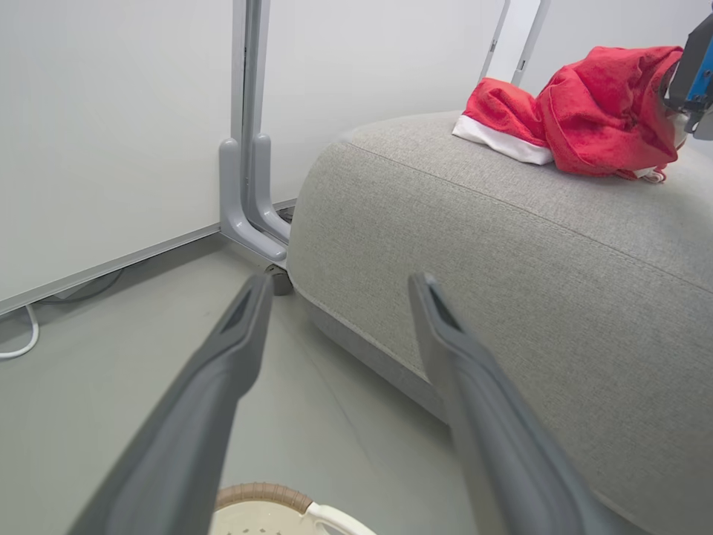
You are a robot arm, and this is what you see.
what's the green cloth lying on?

the cloth is actually red and white, and it's lying on the grey upholstered furniture.

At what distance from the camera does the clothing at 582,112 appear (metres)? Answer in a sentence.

I'd estimate 0.335 m.

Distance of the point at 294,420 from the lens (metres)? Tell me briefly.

Looks like 0.487 m.

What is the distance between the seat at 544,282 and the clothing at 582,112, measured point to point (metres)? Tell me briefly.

Looks like 0.169 m.

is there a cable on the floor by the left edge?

yes, there's a white cable on the floor at the left.

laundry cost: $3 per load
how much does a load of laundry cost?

it costs $3 per load.

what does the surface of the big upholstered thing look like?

finely woven, speckled fabric

